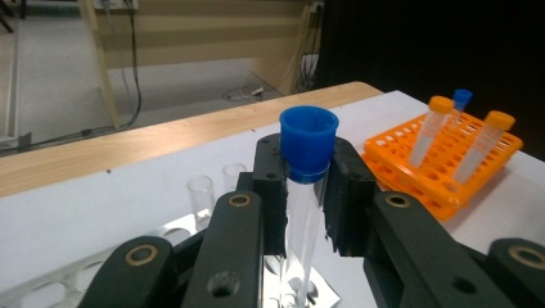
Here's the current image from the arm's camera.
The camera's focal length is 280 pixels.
- I want to know how far the orange rack at pixel (444, 159) is from the camera.
- The orange rack at pixel (444, 159) has a depth from the camera of 34.4 centimetres.
- How far is the surface at (248, 84) from where the picture was taken?
- The z-distance from the camera to the surface at (248, 84) is 216.5 centimetres.
- I'm trying to figure out how much farther back the surface at (207, 125) is than the blue-capped tube at pixel (307, 168). Any idea?
- Along the viewing axis, the surface at (207, 125) lies beyond the blue-capped tube at pixel (307, 168) by 36.8 centimetres.
- Could you check which is nearer to the camera, the surface at (30, 238) or the surface at (97, 40)?
- Comparing the surface at (30, 238) and the surface at (97, 40), the smaller distance from the camera belongs to the surface at (30, 238).
- Can you tell how far the surface at (233, 40) is from the camera?
- From where the picture was taken, the surface at (233, 40) is about 162.0 centimetres away.
- Which has the larger distance to the camera, the surface at (390, 31) or the surface at (505, 153)?
- Between the surface at (390, 31) and the surface at (505, 153), the one lying at greater depth is the surface at (390, 31).
- What's the 3D distance the surface at (390, 31) to the orange rack at pixel (444, 159)?
- The estimated distance from the orange rack at pixel (444, 159) to the surface at (390, 31) is 113.4 centimetres.
